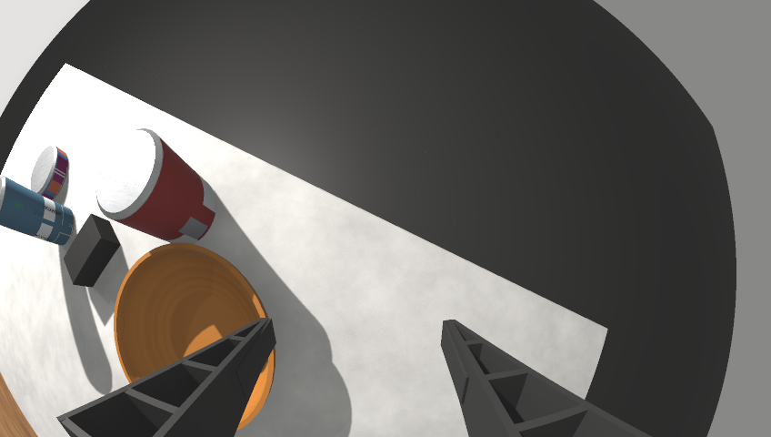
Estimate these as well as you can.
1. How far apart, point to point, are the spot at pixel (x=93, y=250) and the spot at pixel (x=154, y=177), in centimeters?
About 17 centimeters
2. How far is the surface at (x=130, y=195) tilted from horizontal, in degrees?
About 0 deg
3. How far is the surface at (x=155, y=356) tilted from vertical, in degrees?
About 50 deg
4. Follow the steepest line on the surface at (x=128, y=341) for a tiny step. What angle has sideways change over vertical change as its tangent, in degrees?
About 19 deg
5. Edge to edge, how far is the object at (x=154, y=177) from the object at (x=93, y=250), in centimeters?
About 7 centimeters
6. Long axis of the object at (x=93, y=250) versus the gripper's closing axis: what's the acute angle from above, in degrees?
About 48 deg
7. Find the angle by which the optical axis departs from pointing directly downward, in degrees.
About 17 deg
